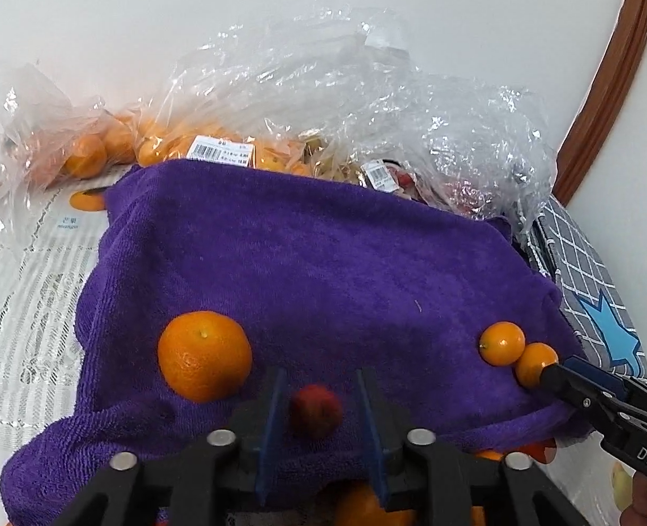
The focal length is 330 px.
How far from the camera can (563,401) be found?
0.148 metres

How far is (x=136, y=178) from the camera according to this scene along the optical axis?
0.205 metres

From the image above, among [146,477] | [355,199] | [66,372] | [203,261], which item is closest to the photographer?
[146,477]

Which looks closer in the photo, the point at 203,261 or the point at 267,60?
the point at 203,261

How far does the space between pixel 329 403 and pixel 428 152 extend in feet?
1.041

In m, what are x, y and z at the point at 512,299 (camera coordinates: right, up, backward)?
(0.175, -0.031, -0.265)

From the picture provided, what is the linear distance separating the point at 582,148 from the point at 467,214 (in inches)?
16.93

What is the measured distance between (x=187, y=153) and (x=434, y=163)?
10.37 inches

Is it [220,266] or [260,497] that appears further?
[220,266]

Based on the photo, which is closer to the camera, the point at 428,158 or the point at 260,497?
the point at 260,497

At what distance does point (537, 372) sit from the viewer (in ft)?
0.600

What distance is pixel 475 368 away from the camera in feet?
0.647

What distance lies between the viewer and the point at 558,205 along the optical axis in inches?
16.56

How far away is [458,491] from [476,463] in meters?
0.017

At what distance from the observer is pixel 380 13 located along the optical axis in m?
0.303

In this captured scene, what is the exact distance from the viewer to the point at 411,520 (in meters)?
0.092

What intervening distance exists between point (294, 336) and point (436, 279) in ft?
0.477

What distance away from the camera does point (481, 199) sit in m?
0.349

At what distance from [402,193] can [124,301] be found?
28.0 centimetres

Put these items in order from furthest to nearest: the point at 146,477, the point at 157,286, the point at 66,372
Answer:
1. the point at 157,286
2. the point at 66,372
3. the point at 146,477

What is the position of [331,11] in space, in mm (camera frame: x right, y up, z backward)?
(10, 280, -282)

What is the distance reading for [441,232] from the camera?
0.988 ft

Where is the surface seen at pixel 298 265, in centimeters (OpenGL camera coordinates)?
(-1.7, -0.1, -21.9)
